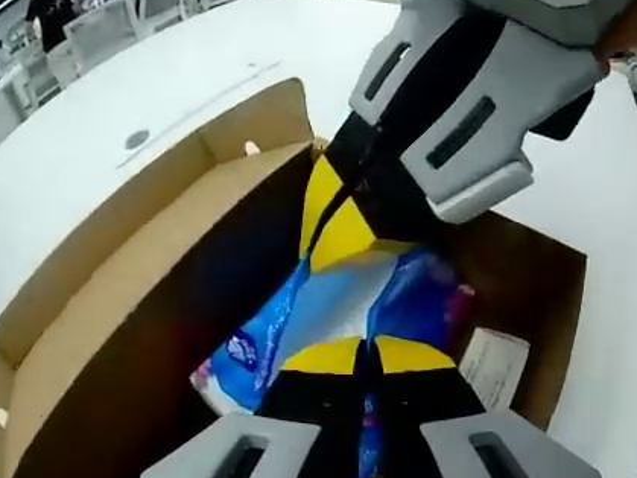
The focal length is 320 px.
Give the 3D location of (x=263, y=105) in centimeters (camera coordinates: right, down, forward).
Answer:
(-3.7, -8.3, 19.1)

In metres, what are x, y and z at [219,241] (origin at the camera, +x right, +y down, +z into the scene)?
(-0.046, 0.002, 0.144)

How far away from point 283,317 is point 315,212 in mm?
47

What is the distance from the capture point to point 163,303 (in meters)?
0.13

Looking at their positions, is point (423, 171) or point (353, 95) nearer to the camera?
point (423, 171)

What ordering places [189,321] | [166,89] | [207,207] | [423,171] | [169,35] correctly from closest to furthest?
[423,171]
[189,321]
[207,207]
[166,89]
[169,35]

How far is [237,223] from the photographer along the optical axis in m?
0.15

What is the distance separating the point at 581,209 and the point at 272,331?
10.80 inches

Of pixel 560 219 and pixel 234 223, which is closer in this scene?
pixel 234 223

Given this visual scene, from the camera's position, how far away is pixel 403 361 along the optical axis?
0.09m

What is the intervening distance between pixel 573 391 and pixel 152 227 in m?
0.32

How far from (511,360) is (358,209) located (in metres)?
0.09

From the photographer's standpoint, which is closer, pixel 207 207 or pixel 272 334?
pixel 272 334

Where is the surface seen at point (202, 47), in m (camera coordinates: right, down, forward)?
(-0.254, -0.374, 0.546)

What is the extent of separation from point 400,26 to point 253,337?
13.9 cm

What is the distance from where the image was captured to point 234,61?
0.47 meters

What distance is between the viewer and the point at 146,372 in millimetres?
132

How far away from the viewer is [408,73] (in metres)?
0.10

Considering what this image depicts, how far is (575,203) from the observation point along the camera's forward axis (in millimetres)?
222

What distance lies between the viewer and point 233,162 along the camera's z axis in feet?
0.81

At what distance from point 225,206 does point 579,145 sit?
36.9 centimetres

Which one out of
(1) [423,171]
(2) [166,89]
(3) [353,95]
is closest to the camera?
(1) [423,171]

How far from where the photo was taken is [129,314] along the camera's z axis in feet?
0.38
